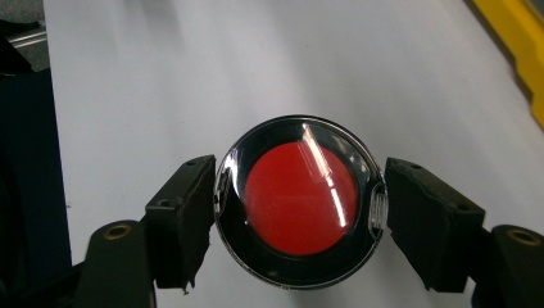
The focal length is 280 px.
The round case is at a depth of 8.3 centimeters.
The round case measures 5.0 centimeters across.
